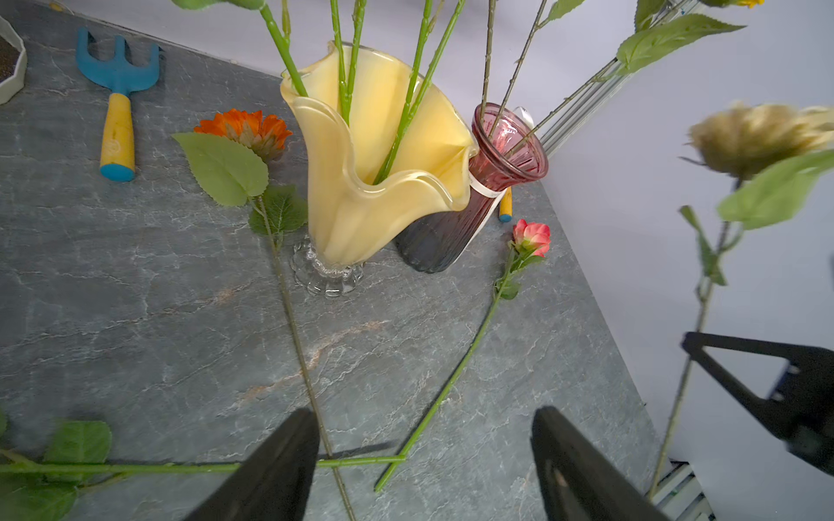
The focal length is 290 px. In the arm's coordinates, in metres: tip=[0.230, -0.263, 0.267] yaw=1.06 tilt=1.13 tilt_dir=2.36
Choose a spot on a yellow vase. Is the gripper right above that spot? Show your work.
Yellow vase: at (432, 185)
Where the gripper would land: (292, 450)
Offset right in the image ≈ 0.023 m
Offset up in the image ≈ 0.135 m
Image right, in the arm's axes = (cos(yaw), sin(yaw)) = (cos(1.06), sin(1.06)) = (0.489, 0.872)
Image up, in the arm's axes = (-sin(yaw), cos(yaw)) = (-0.872, 0.489)
Move = offset right × image right + offset up × image up = 0.023 × (0.489, 0.872) + 0.135 × (-0.872, 0.489) = (-0.106, 0.086) m
Target = tip + move = (0.230, -0.263) + (-0.106, 0.086) = (0.124, -0.177) m
Distance to move = √((-0.106)² + 0.086²) = 0.136 m
Lined up (within 0.02 m)? 0.136 ≥ 0.02, so no
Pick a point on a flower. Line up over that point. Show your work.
Flower: at (262, 136)
Where the gripper would land: (292, 450)
Offset right in the image ≈ -0.112 m
Offset up in the image ≈ 0.295 m
Image right, in the arm's axes = (cos(yaw), sin(yaw)) = (cos(1.06), sin(1.06)) = (0.489, 0.872)
Image up, in the arm's axes = (-sin(yaw), cos(yaw)) = (-0.872, 0.489)
Move = offset right × image right + offset up × image up = -0.112 × (0.489, 0.872) + 0.295 × (-0.872, 0.489) = (-0.312, 0.047) m
Target = tip + move = (0.230, -0.263) + (-0.312, 0.047) = (-0.082, -0.216) m
Distance to move = √((-0.312)² + 0.047²) = 0.316 m
Lined up before the move (within 0.02 m)? 0.316 ≥ 0.02, so no
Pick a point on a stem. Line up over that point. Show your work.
Stem: at (296, 77)
Where the gripper would land: (292, 450)
Offset right in the image ≈ -0.073 m
Offset up in the image ≈ 0.168 m
Image right, in the arm's axes = (cos(yaw), sin(yaw)) = (cos(1.06), sin(1.06)) = (0.489, 0.872)
Image up, in the arm's axes = (-sin(yaw), cos(yaw)) = (-0.872, 0.489)
Move = offset right × image right + offset up × image up = -0.073 × (0.489, 0.872) + 0.168 × (-0.872, 0.489) = (-0.182, 0.018) m
Target = tip + move = (0.230, -0.263) + (-0.182, 0.018) = (0.048, -0.245) m
Distance to move = √((-0.182)² + 0.018²) = 0.183 m
Lined up before the move (within 0.02 m)? 0.183 ≥ 0.02, so no
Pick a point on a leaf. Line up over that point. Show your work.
Leaf: at (230, 170)
Where the gripper would land: (292, 450)
Offset right in the image ≈ -0.132 m
Offset up in the image ≈ 0.255 m
Image right, in the arm's axes = (cos(yaw), sin(yaw)) = (cos(1.06), sin(1.06)) = (0.489, 0.872)
Image up, in the arm's axes = (-sin(yaw), cos(yaw)) = (-0.872, 0.489)
Move = offset right × image right + offset up × image up = -0.132 × (0.489, 0.872) + 0.255 × (-0.872, 0.489) = (-0.287, 0.010) m
Target = tip + move = (0.230, -0.263) + (-0.287, 0.010) = (-0.057, -0.253) m
Distance to move = √((-0.287)² + 0.010²) = 0.287 m
Lined up before the move (within 0.02 m)? 0.287 ≥ 0.02, so no
